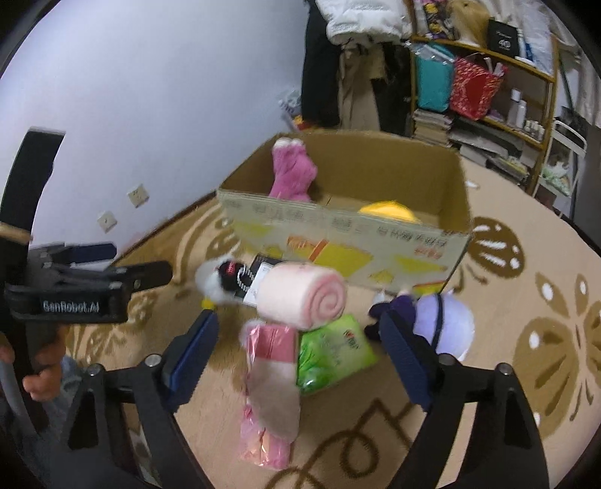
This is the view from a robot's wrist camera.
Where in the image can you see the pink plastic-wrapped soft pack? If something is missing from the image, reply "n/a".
x=269, y=376
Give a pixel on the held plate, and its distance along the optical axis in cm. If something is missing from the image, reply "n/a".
n/a
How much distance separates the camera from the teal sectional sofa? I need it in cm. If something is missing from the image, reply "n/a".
n/a
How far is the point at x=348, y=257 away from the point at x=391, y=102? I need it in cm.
112.7 cm
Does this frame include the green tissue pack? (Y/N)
Y.
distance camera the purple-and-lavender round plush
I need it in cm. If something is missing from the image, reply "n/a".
Around 16.2 cm.
